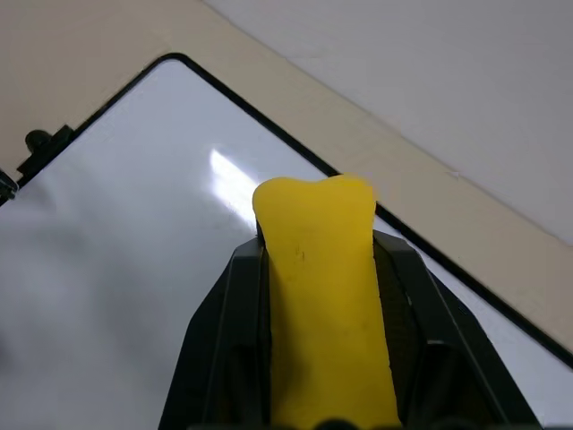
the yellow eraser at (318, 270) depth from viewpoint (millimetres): 87
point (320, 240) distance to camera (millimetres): 91
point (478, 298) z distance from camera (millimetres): 117
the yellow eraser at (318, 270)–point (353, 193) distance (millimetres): 28
